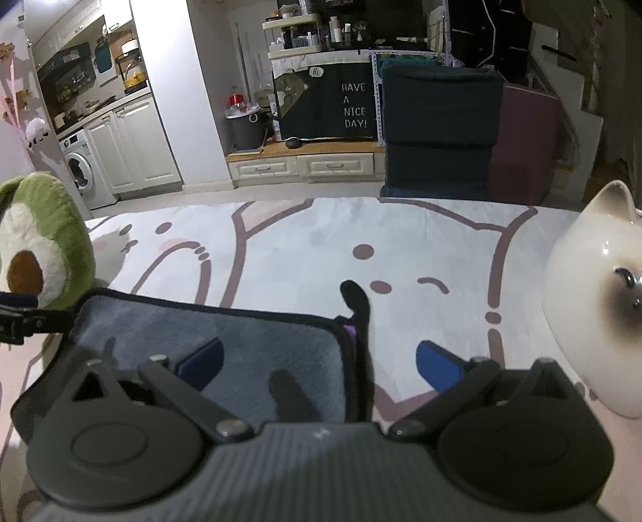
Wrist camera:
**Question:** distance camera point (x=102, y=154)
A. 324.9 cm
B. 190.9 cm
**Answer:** B

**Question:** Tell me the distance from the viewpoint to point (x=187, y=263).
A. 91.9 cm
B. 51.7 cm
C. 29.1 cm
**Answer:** C

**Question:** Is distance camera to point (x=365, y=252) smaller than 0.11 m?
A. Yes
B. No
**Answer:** B

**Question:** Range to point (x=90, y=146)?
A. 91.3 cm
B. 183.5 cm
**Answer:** B

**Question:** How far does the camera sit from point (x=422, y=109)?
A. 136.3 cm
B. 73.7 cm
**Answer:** B

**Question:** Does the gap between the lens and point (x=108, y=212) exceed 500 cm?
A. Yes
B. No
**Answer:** B

